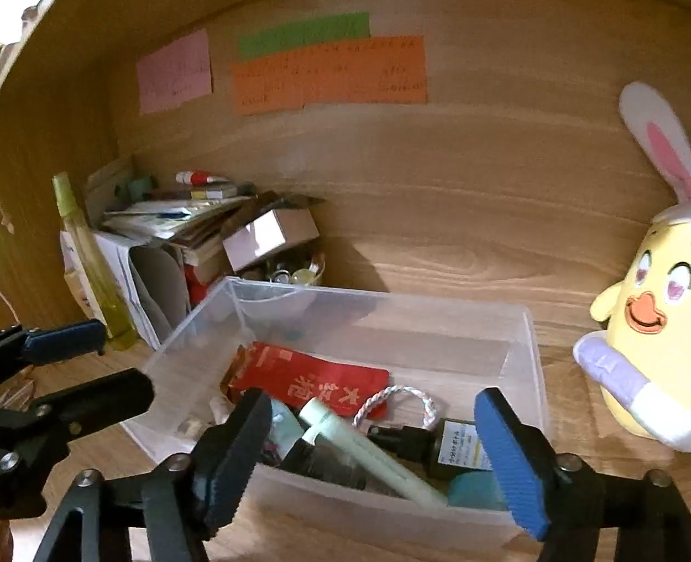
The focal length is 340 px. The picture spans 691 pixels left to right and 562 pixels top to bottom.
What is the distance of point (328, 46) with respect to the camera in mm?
266

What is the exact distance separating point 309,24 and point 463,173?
207 millimetres

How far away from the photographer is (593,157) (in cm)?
22.1

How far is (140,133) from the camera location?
405mm

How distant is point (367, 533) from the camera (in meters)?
0.168

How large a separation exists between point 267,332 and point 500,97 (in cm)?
30.0

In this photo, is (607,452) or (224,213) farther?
(224,213)

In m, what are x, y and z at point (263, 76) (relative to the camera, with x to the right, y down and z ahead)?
(-0.089, -0.214, 0.305)

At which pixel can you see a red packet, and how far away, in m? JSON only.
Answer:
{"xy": [305, 380], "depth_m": 0.270}

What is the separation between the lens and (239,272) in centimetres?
34.2

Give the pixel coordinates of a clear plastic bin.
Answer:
[394,510]

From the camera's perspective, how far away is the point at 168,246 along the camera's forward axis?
12.18 inches

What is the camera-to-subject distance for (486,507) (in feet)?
0.472

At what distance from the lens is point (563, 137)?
8.94 inches

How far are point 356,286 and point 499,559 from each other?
30.8cm

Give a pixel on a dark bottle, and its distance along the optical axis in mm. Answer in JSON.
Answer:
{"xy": [433, 441], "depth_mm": 186}

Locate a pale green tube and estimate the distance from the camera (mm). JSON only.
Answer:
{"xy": [366, 444], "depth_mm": 185}

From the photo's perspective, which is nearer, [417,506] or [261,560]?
[417,506]

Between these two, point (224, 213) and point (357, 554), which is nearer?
point (357, 554)

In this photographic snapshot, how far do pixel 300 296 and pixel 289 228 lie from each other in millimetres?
77

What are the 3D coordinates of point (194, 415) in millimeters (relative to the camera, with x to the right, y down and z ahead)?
(-126, 107, 246)
